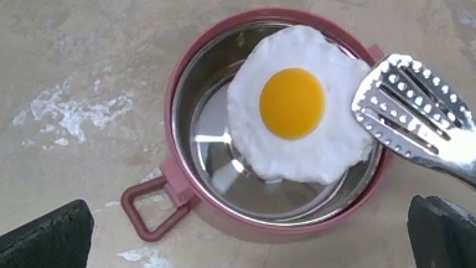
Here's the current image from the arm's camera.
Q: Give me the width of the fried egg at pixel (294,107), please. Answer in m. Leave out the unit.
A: 0.070
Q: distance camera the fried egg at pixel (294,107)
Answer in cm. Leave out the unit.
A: 29.3
